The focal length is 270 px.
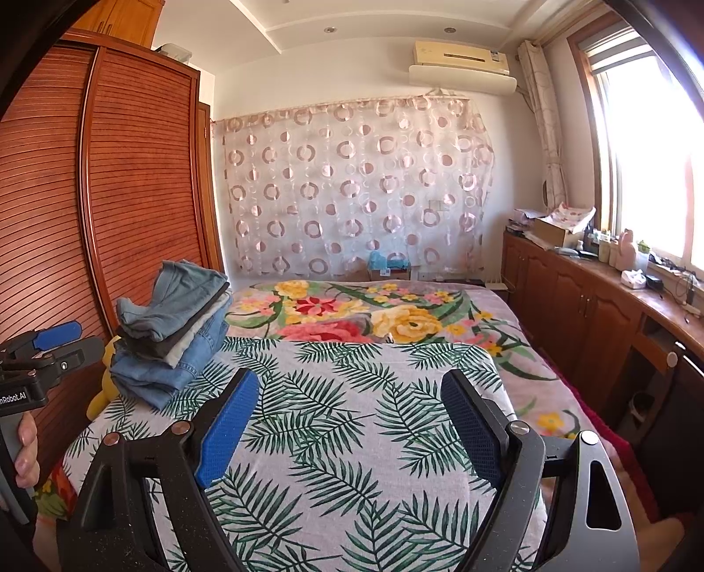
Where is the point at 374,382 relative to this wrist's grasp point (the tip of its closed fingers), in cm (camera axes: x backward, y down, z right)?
(-34.0, 9.0, 4.1)

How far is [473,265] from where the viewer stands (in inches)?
79.75

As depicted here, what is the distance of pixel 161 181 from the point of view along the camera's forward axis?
979mm

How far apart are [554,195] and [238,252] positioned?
8.273 feet

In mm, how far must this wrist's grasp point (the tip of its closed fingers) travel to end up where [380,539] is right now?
225

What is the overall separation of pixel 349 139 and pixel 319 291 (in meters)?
1.20

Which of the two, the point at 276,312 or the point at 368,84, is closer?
the point at 276,312

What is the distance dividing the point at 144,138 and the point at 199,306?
92.3 centimetres

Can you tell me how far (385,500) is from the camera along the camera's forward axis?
267 millimetres

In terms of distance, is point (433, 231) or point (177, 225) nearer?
point (177, 225)

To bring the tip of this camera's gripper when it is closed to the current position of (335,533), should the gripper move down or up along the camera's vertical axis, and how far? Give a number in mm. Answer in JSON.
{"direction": "down", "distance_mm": 202}

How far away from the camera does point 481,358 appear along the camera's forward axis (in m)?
0.55

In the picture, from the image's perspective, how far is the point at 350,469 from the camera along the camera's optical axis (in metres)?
0.31

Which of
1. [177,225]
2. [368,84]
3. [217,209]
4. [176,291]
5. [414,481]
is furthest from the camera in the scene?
[217,209]

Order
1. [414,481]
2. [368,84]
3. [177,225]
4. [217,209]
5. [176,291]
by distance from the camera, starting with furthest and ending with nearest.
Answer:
[217,209]
[368,84]
[177,225]
[176,291]
[414,481]

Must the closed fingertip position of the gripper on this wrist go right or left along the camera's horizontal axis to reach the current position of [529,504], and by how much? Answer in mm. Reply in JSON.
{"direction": "right", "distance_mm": 44}

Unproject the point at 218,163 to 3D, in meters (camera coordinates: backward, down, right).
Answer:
(-2.020, -1.217, -1.108)

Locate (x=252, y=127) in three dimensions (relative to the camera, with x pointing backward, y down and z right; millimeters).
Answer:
(-1877, -1453, -781)

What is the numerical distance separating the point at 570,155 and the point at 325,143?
1.79 metres

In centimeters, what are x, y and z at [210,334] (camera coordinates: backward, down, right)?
(-56.8, 5.8, -30.1)

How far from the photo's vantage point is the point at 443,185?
1.85 metres

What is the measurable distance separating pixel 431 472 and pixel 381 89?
7.390ft

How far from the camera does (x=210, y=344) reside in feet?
1.85

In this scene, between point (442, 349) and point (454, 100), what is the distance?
1.98 metres

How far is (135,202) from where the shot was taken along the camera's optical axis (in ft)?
2.75

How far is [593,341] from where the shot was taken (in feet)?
3.12

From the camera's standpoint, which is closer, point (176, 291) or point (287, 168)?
point (176, 291)
